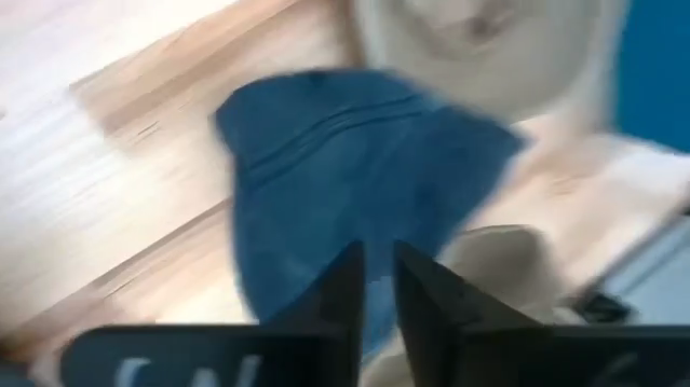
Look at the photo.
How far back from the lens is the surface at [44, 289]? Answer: 20.0 centimeters.
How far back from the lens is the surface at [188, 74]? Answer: 19.6 centimeters.
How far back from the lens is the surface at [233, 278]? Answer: 24.4 centimeters.
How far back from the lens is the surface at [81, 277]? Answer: 20.6 centimeters.
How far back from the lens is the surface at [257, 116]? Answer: 18.7 centimeters.
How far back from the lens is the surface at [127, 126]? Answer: 19.2 centimeters.
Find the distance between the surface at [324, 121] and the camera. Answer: 19.2 centimeters.
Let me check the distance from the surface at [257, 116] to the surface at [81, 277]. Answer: 14.3 centimeters.
